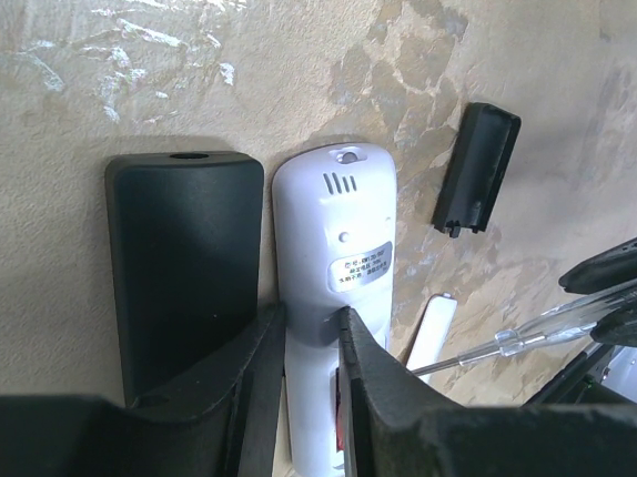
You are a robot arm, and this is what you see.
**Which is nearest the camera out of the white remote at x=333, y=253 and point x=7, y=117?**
Point x=7, y=117.

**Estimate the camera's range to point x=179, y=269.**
10.9 cm.

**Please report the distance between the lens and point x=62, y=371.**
11.2 cm.

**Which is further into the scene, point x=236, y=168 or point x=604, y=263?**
Point x=604, y=263.

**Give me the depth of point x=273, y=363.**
12.3 cm.

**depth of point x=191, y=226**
10.7 cm.

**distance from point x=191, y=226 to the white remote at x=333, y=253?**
4.4 cm.

